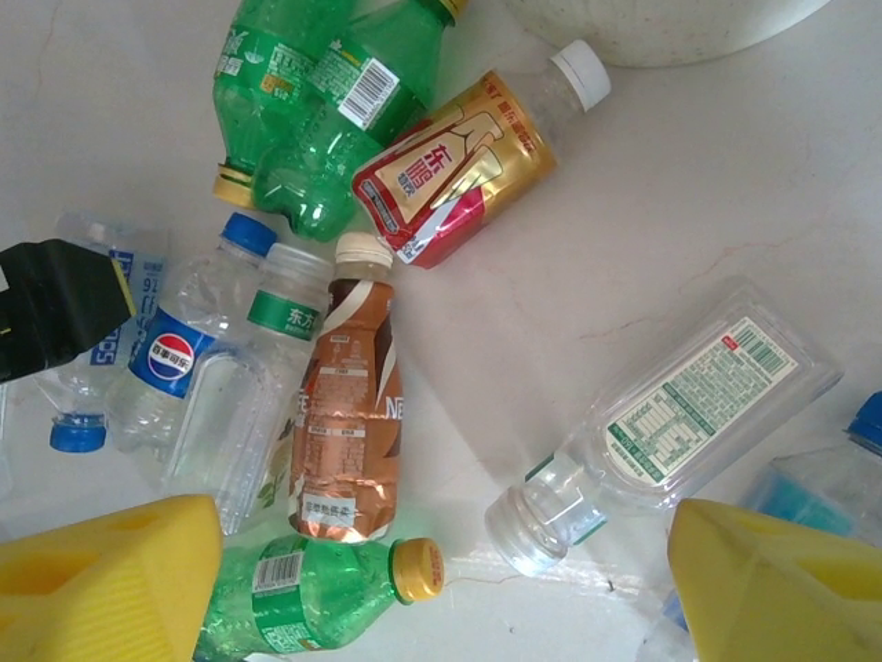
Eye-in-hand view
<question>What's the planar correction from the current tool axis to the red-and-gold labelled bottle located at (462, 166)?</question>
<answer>right by 0.3 in, then up by 1.1 in</answer>
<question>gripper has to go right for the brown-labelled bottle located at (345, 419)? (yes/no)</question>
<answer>no</answer>
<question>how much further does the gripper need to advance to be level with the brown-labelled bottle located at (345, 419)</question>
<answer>6.0 in</answer>
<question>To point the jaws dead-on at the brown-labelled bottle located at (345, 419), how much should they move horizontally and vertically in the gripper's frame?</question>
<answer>left by 2.0 in, then down by 3.5 in</answer>
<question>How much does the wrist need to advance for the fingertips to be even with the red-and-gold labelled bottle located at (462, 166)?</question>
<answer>7.6 in</answer>
